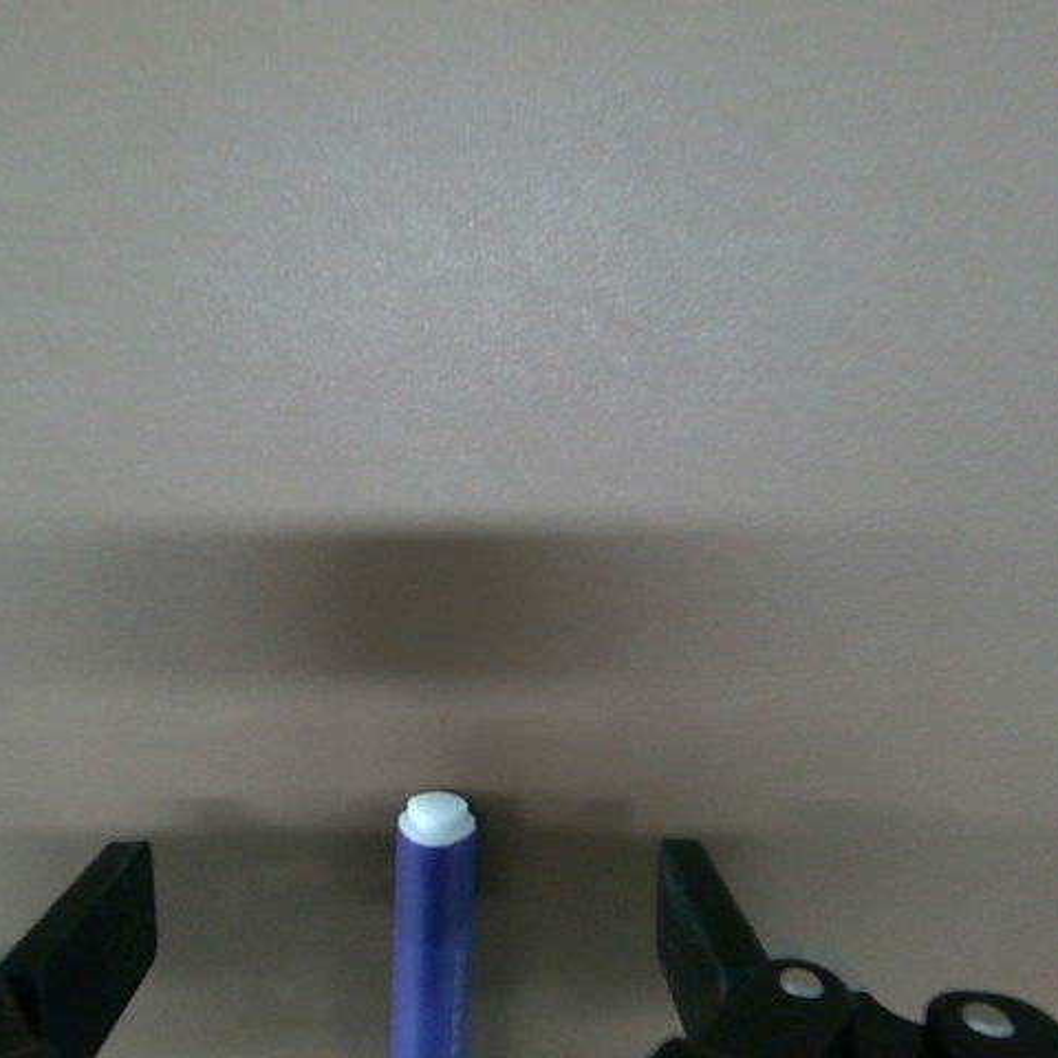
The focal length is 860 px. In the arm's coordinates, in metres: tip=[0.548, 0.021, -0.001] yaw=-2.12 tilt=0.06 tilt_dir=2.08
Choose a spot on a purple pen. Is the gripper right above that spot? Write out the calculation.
Purple pen: pixel (437, 937)
Going straight down, the gripper lands at: (407, 861)
Gap right in the image ~ 0.006 m
Gap up in the image ~ -0.013 m
Image right, in the arm's axes = (cos(yaw), sin(yaw)) = (cos(-2.12), sin(-2.12)) = (-0.522, -0.853)
Image up, in the arm's axes = (-sin(yaw), cos(yaw)) = (0.853, -0.522)
Move = gap right * image right + gap up * image up = 0.006 * (-0.522, -0.853) + (-0.013) * (0.853, -0.522) = (-0.014, 0.002) m
New position = tip + move = (0.548, 0.021) + (-0.014, 0.002) = (0.534, 0.023) m
Distance to move = sqrt((-0.014)**2 + 0.002**2) = 0.014 m
Lined up (within 0.02 m)? 0.014 < 0.02, so yes
